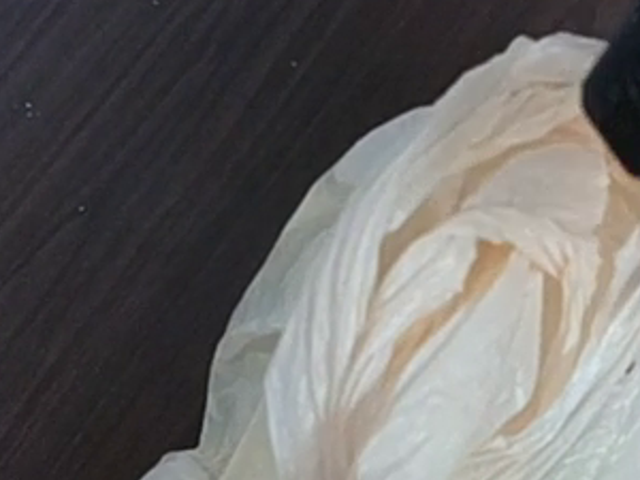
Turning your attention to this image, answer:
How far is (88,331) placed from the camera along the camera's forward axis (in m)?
0.373

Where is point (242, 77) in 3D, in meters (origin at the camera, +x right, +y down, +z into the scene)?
(-0.046, -0.093, 0.407)

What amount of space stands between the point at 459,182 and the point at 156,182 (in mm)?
299

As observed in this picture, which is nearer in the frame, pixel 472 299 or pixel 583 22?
pixel 472 299

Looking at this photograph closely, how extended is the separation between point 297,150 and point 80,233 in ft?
0.443

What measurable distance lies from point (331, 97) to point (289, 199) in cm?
6.3

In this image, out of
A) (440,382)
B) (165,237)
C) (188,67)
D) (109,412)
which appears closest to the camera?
(440,382)

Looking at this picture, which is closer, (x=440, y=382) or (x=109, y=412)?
(x=440, y=382)

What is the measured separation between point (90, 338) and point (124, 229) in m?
0.063

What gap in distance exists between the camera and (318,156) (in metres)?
0.374

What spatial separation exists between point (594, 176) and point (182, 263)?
0.927ft

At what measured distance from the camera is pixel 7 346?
384mm

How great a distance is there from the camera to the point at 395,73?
380mm

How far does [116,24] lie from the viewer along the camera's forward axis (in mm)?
454

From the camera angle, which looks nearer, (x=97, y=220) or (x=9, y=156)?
(x=97, y=220)

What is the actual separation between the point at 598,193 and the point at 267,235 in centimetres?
25.9

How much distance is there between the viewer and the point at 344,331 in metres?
0.107

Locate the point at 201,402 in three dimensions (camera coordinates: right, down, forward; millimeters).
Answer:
(-58, 79, 342)

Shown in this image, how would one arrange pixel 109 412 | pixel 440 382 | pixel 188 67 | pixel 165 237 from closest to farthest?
pixel 440 382 → pixel 109 412 → pixel 165 237 → pixel 188 67

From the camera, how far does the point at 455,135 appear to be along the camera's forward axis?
126mm

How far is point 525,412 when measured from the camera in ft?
0.358

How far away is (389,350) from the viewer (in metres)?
0.103

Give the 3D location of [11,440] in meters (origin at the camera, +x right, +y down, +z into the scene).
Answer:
(-0.169, 0.112, 0.361)
